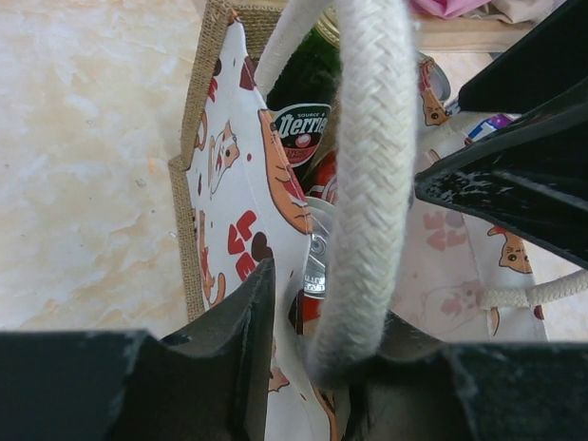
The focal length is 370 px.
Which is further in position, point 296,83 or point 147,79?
point 147,79

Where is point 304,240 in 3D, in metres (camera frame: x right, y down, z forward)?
(0.004, 0.008, 0.142)

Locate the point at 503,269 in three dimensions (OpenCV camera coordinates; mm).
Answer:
(120, 28, 209)

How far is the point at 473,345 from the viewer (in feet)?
0.110

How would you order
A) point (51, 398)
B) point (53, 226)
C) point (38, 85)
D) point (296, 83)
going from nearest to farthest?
1. point (51, 398)
2. point (296, 83)
3. point (53, 226)
4. point (38, 85)

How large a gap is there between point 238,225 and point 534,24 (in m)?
0.700

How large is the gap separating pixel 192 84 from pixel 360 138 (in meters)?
0.176

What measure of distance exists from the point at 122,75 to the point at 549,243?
0.325 meters

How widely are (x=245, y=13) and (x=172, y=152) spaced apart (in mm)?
155

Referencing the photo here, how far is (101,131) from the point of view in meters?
0.284

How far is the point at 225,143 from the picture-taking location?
0.190 m

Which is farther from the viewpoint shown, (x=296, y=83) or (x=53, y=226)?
(x=53, y=226)

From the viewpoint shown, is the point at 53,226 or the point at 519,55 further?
the point at 53,226

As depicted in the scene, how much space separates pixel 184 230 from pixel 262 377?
0.195 m

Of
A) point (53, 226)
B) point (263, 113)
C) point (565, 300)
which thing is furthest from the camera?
point (565, 300)

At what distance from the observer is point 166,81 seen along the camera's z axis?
32.9 cm

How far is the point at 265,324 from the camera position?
0.347 ft

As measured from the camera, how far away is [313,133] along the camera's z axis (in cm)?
20.7

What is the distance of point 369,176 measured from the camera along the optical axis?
2.59 inches

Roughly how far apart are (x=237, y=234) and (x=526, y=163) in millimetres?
126

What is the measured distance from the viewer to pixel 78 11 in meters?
0.319

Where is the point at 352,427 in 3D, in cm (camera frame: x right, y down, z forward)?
(1.2, 4.1, 7.3)

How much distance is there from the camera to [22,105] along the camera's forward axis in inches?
10.52
